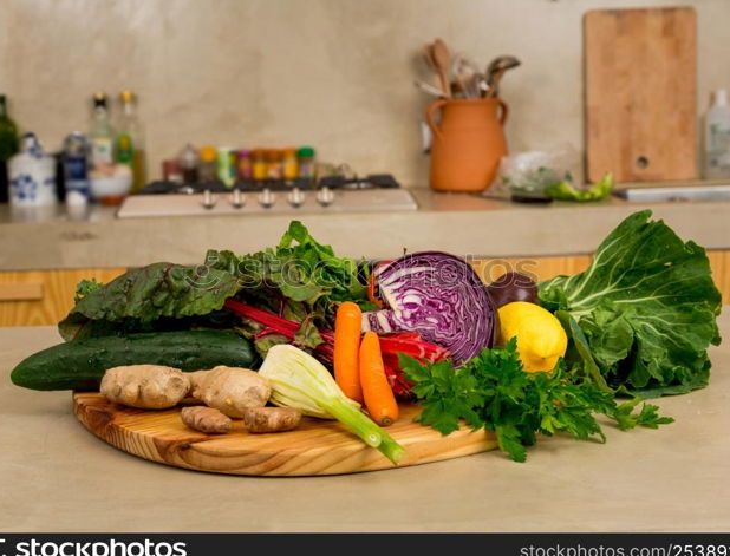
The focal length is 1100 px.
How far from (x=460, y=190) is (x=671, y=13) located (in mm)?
867

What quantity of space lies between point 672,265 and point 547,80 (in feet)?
7.14

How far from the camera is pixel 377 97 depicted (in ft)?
11.3

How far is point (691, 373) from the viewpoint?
1328 mm

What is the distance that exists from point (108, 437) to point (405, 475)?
1.07 feet

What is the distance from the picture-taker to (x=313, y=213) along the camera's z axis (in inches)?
112

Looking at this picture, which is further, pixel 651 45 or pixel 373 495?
pixel 651 45

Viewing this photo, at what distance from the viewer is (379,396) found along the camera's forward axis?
115cm

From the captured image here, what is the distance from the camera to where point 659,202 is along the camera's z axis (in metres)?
2.96

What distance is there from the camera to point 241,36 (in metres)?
3.40

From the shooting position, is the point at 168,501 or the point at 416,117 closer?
the point at 168,501

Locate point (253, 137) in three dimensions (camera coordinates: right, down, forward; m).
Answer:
(-0.35, -0.44, 3.45)

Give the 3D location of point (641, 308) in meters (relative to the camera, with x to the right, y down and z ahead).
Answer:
(0.34, 0.04, 1.35)

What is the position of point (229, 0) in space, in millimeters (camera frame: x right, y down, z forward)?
(-415, -852, 3377)

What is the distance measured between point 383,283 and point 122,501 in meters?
0.42

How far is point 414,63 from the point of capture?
341 cm

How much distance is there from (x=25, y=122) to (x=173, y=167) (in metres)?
0.48

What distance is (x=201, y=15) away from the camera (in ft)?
11.1

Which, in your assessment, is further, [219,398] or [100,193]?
[100,193]

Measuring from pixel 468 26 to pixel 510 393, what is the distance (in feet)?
8.19

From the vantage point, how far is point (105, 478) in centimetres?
106
